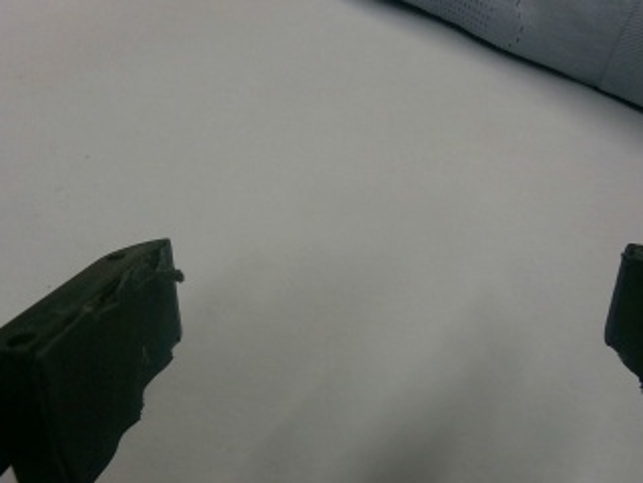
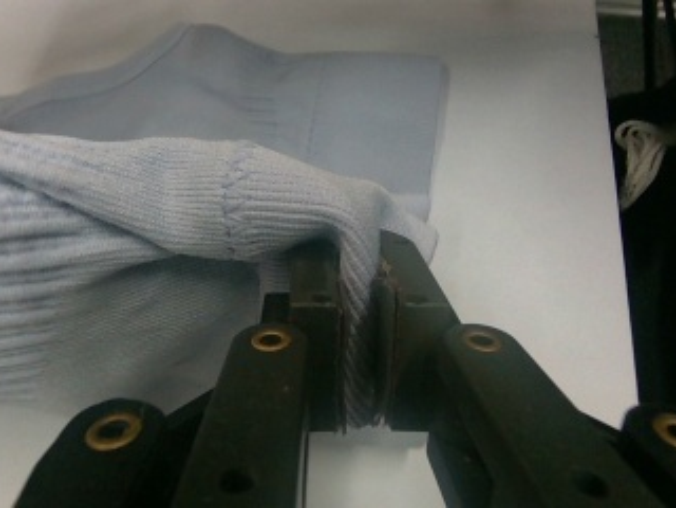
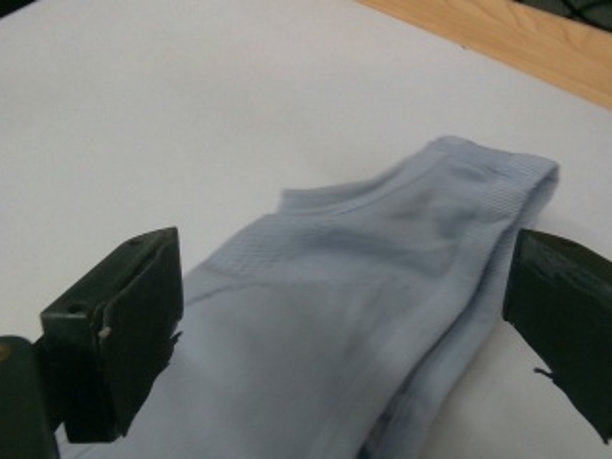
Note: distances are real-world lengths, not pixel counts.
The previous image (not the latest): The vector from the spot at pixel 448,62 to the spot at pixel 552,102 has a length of 5.4 cm.
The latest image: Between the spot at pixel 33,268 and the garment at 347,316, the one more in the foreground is the garment at 347,316.
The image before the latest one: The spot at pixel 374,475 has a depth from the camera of 16.5 cm.
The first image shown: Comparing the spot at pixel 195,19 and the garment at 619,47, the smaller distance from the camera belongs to the garment at 619,47.
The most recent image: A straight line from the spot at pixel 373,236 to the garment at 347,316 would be 4.2 cm long.
